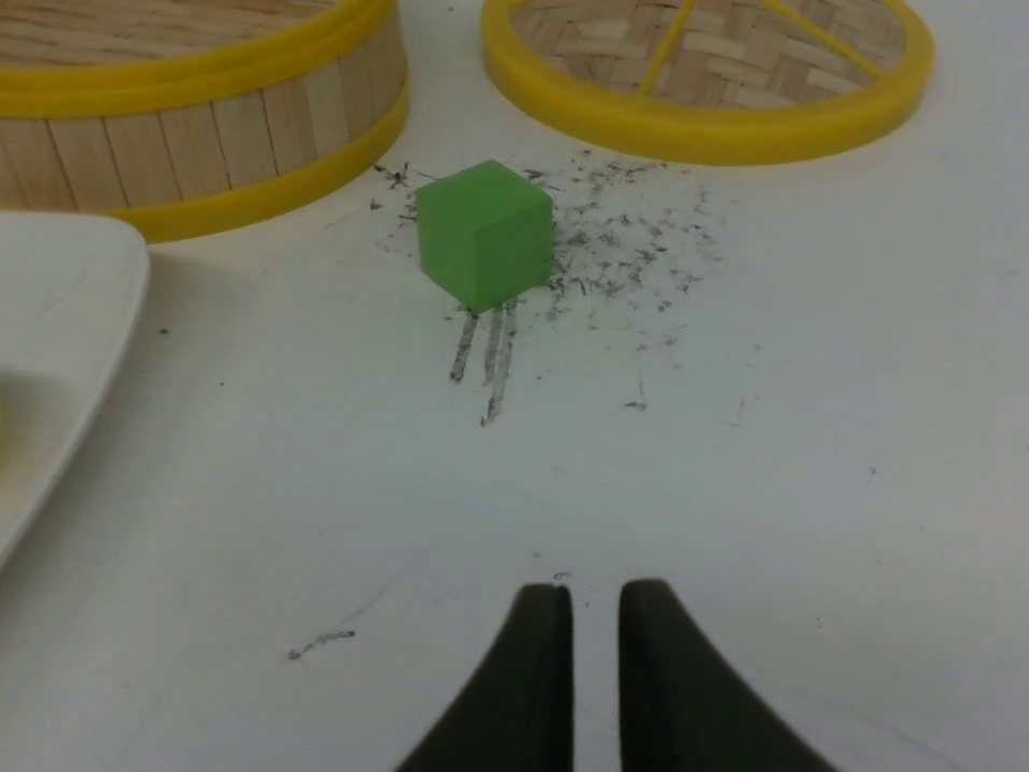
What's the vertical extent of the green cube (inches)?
Approx. 1.4 inches

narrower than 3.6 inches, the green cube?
Yep

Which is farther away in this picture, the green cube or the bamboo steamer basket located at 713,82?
The bamboo steamer basket

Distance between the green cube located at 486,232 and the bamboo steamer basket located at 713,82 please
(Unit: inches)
Approx. 6.3 inches

